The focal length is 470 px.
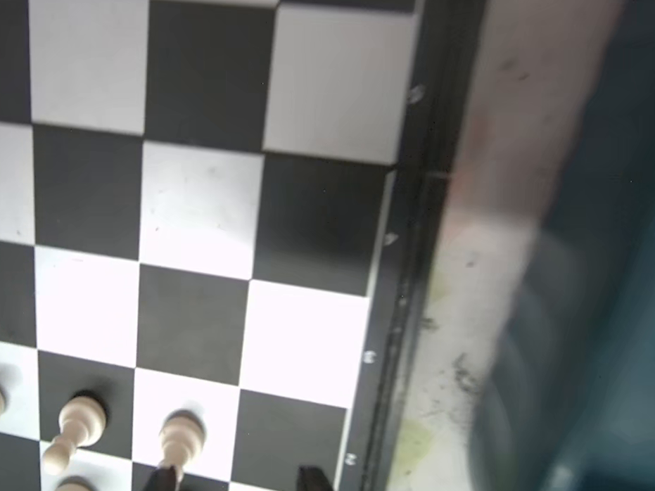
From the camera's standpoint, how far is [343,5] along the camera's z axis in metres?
0.124

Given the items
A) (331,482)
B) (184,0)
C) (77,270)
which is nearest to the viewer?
(184,0)

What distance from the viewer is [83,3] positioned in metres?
0.120

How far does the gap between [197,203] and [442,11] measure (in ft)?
0.267

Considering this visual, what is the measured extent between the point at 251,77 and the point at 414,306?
3.05 inches

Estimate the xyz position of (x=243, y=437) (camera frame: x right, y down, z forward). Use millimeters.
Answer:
(-30, 61, 159)

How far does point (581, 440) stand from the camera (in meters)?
0.106

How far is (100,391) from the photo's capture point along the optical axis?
0.154 meters

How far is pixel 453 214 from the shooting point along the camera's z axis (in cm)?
16.1

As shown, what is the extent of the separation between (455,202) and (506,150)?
20mm

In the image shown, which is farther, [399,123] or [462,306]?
[462,306]

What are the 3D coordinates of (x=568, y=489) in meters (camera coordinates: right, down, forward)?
(0.047, 0.046, 0.109)

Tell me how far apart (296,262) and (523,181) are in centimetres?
7.4

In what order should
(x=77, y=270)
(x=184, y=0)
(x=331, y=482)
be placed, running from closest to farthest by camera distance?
(x=184, y=0)
(x=77, y=270)
(x=331, y=482)

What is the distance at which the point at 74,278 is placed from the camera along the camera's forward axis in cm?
14.2

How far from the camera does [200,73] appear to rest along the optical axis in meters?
0.127

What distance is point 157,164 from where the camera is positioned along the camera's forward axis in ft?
0.436

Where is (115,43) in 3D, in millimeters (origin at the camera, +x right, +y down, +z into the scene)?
(-61, -54, 123)

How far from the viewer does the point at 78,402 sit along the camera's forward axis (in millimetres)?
151

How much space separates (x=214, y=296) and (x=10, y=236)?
0.070 metres

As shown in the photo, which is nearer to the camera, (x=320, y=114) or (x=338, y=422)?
(x=320, y=114)

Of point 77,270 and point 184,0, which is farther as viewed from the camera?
point 77,270

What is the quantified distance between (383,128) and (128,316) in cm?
9.6
